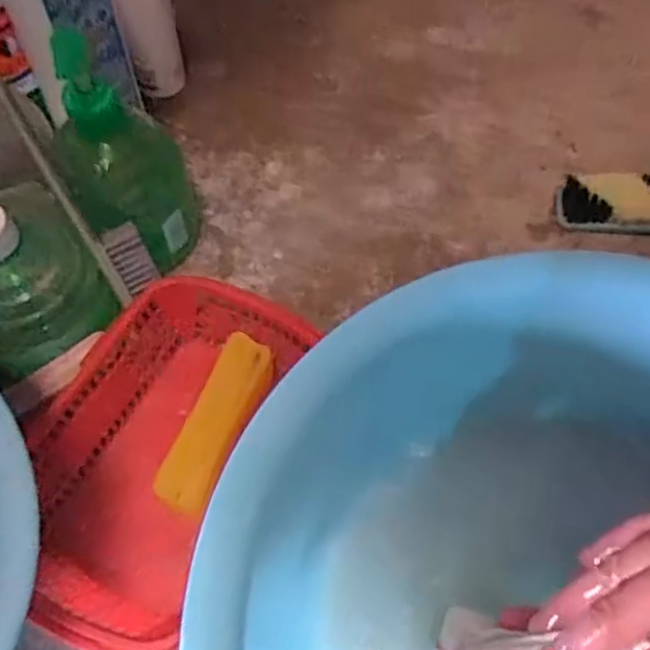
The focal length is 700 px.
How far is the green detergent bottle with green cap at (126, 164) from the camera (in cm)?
44.4
